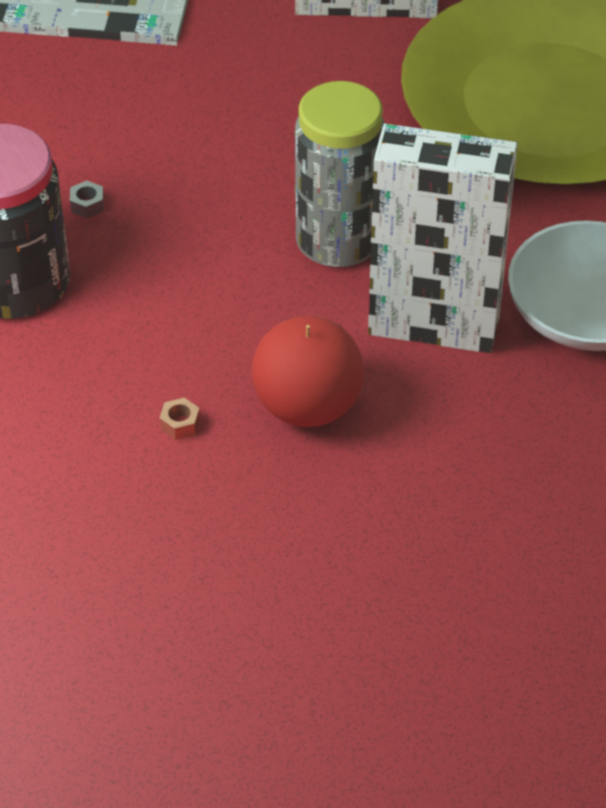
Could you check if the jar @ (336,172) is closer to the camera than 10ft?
Yes
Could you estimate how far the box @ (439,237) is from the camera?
Around 4.8ft.
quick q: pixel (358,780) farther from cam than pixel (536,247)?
No
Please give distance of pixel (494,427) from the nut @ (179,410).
That's roughly 0.8ft.
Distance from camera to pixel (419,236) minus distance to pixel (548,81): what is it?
-0.9ft, approximately.
